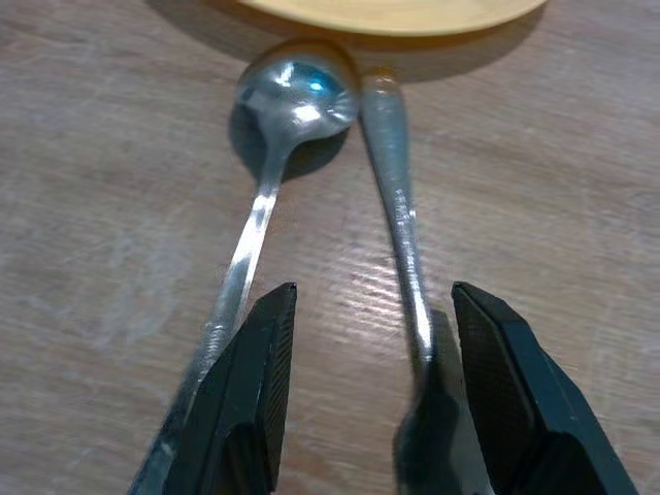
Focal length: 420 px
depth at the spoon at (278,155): 12.6 cm
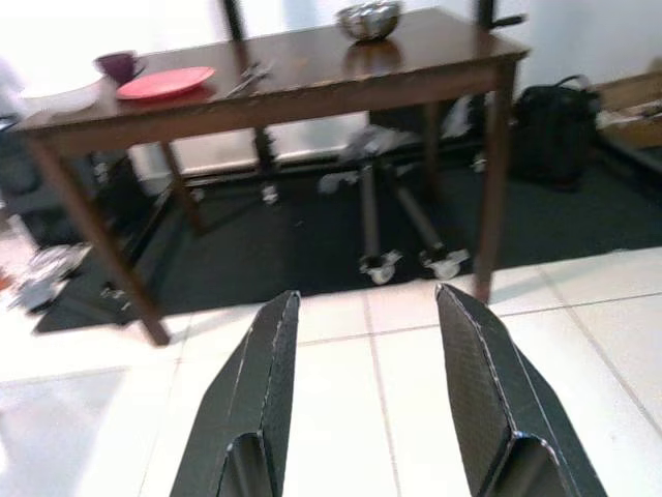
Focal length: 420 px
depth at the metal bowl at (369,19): 93.8 cm
